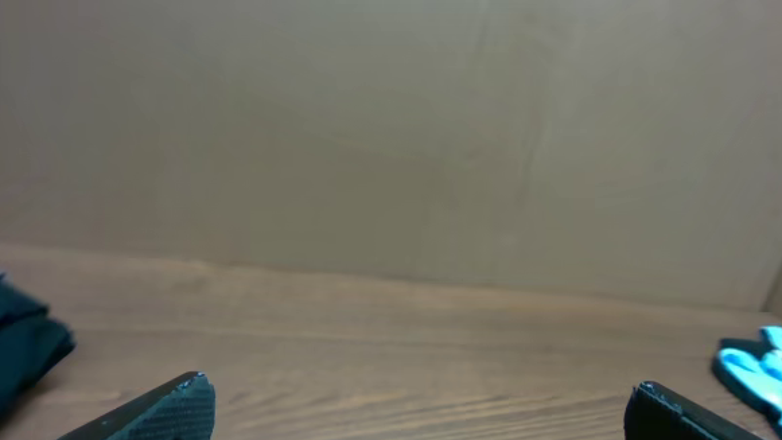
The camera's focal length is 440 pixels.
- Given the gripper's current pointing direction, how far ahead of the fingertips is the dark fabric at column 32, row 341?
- 182 mm
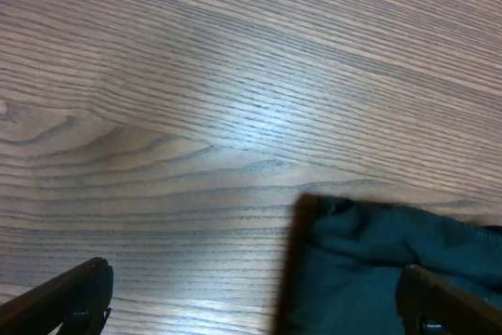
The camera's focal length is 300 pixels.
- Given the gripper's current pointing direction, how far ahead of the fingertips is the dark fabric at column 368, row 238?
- 106 mm
